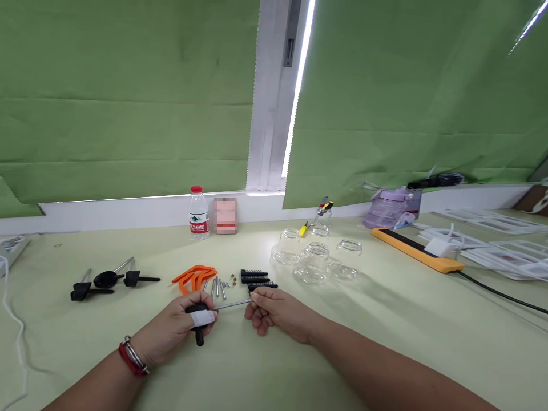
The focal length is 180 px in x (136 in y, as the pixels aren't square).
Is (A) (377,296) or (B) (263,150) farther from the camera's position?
(B) (263,150)

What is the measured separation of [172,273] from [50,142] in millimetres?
568

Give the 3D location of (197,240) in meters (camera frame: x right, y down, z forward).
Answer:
(-0.248, 0.151, 0.557)

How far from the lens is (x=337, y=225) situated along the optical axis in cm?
78.2

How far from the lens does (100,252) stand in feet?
1.422

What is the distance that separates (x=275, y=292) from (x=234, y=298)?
0.103 m

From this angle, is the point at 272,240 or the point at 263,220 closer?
the point at 272,240

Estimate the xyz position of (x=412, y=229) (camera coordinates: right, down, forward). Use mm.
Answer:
(495, 117, 817)

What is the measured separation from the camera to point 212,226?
591 mm

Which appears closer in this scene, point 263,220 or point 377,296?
point 377,296

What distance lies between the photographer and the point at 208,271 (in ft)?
1.351

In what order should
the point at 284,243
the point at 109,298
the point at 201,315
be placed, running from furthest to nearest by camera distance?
the point at 284,243 > the point at 109,298 > the point at 201,315

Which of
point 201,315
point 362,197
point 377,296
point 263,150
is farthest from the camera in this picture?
point 362,197

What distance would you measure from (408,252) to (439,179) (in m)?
0.610

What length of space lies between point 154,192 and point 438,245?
32.79 inches

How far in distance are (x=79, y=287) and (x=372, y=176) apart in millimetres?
996

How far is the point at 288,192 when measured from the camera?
0.702 meters

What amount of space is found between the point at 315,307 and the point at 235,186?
1.600ft

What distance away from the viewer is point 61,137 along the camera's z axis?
1.206 ft

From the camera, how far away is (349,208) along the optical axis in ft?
2.904

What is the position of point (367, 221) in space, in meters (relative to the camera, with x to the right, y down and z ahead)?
(0.344, 0.081, 0.799)

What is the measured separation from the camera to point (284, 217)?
0.754 m

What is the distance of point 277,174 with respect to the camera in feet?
2.442
